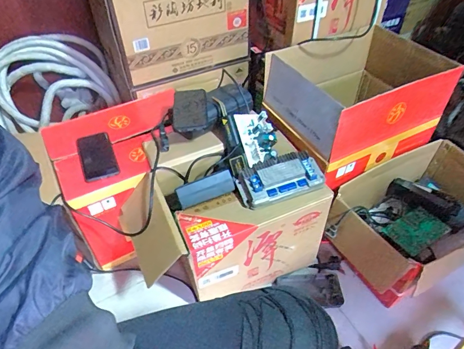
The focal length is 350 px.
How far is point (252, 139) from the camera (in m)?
0.773
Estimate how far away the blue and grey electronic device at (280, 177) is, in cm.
72.3
